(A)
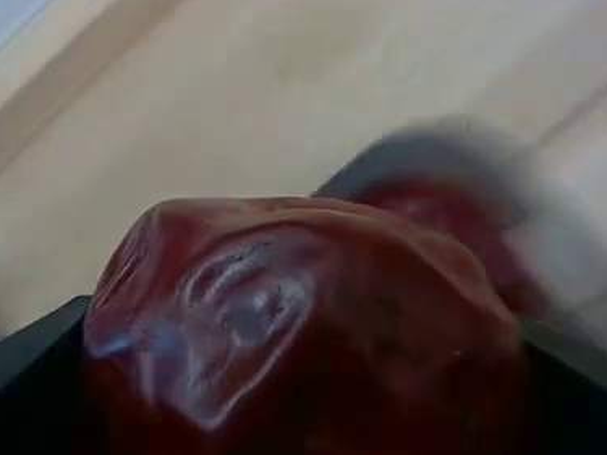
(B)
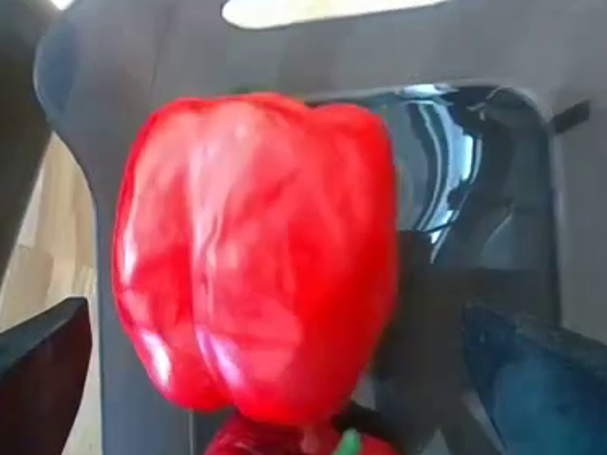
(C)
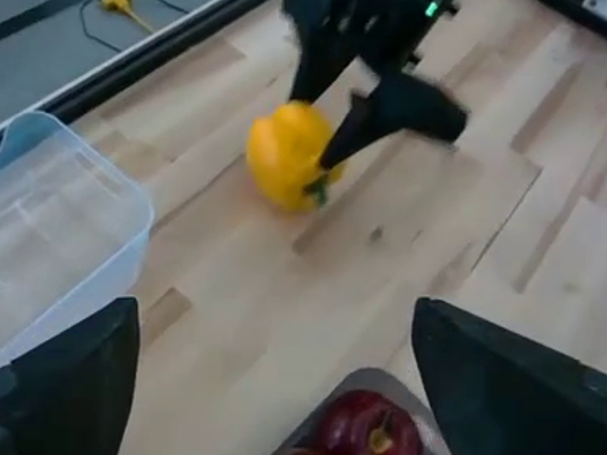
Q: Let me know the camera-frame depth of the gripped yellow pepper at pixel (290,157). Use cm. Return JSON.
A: {"result_cm": 41.9}
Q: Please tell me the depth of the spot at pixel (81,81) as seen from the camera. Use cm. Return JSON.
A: {"result_cm": 47.3}
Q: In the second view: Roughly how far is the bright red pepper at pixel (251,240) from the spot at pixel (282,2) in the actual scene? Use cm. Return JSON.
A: {"result_cm": 11.9}
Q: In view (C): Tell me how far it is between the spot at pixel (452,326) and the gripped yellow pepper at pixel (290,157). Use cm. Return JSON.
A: {"result_cm": 33.4}
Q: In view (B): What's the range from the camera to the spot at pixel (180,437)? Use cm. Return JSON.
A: {"result_cm": 19.3}
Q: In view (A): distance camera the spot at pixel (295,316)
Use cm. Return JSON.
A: {"result_cm": 6.8}
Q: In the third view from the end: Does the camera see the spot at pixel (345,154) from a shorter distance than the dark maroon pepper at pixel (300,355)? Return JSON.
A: {"result": false}
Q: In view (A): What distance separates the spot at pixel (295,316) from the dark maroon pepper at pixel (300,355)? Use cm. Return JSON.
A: {"result_cm": 0.5}
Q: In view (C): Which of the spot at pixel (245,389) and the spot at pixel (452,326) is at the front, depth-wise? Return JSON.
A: {"result": "spot at pixel (452,326)"}
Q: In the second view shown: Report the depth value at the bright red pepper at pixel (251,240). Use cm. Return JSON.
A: {"result_cm": 10.4}
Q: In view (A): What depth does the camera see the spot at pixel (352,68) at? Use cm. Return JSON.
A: {"result_cm": 22.0}
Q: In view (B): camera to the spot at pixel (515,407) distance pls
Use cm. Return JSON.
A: {"result_cm": 9.4}
